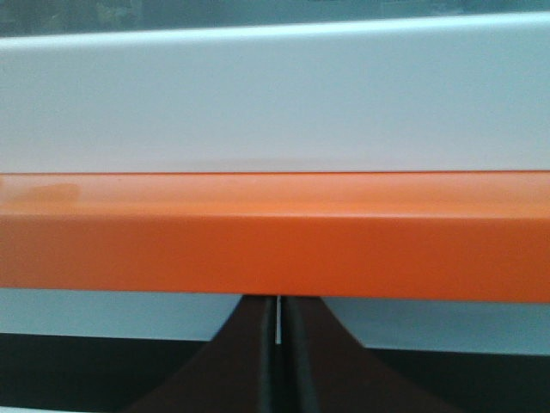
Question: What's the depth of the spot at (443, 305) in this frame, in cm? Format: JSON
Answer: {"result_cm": 14.3}

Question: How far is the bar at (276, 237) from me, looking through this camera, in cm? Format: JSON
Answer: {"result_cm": 9.4}

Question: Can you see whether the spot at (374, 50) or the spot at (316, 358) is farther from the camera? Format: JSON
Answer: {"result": "spot at (374, 50)"}

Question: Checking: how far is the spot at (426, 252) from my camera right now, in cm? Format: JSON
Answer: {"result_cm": 9.1}

